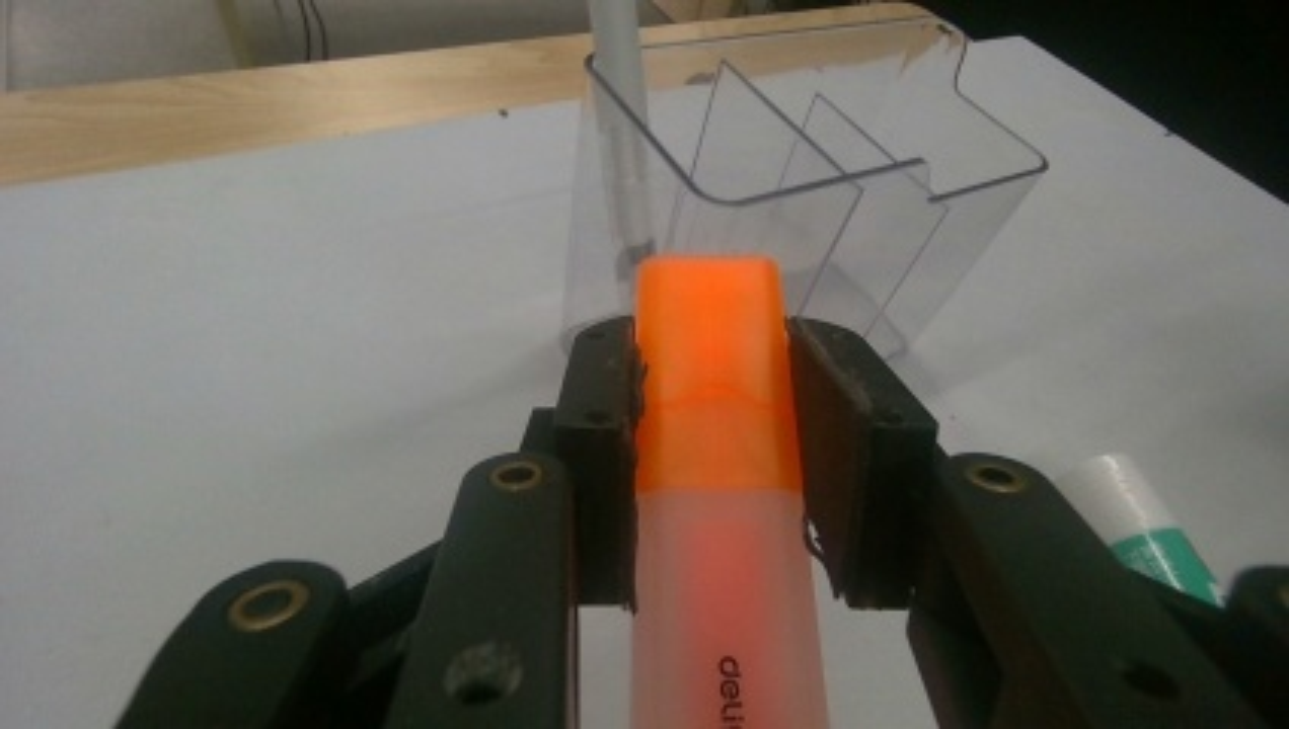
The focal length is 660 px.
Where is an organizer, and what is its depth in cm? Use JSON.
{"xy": [813, 156], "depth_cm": 17.0}
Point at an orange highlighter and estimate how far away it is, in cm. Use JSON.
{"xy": [728, 666], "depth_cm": 7.0}
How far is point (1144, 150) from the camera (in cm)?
39.9
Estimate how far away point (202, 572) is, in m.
0.167
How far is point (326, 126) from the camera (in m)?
0.320
